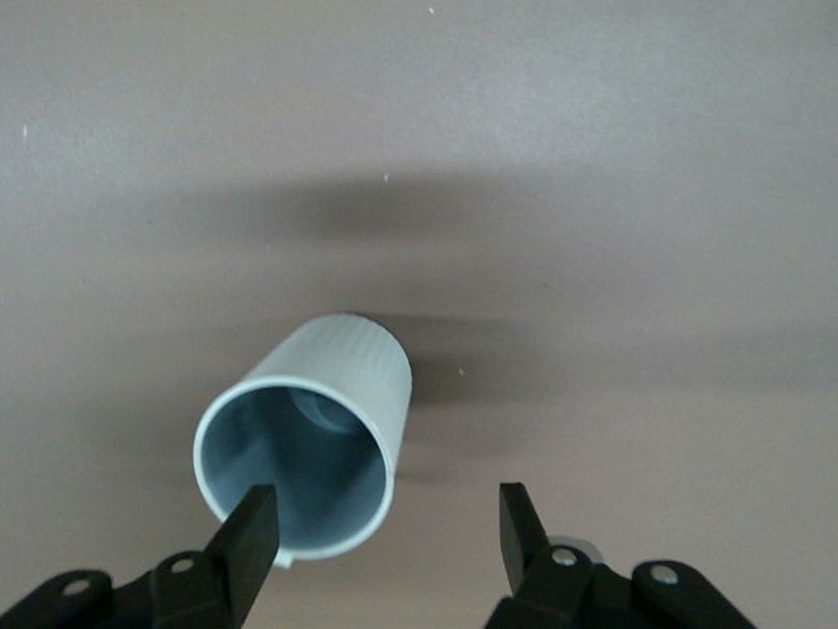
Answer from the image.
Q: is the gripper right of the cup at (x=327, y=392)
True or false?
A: True
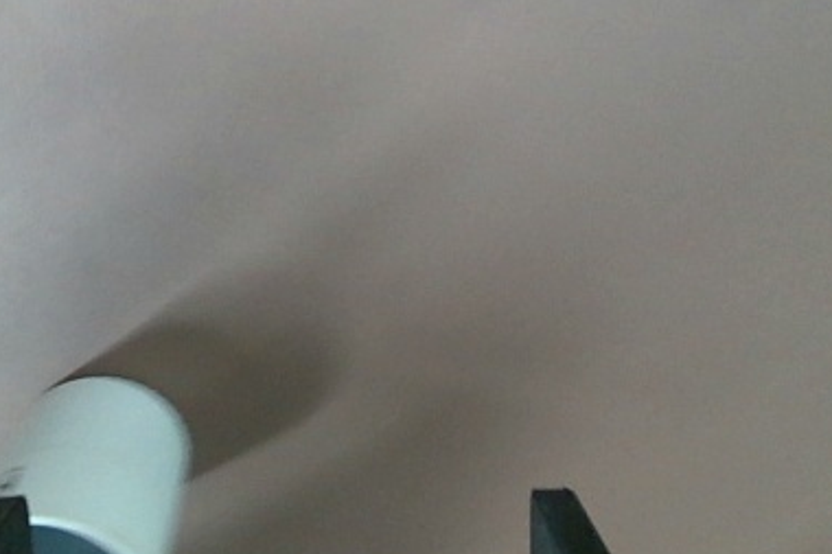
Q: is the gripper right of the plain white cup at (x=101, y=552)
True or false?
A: True
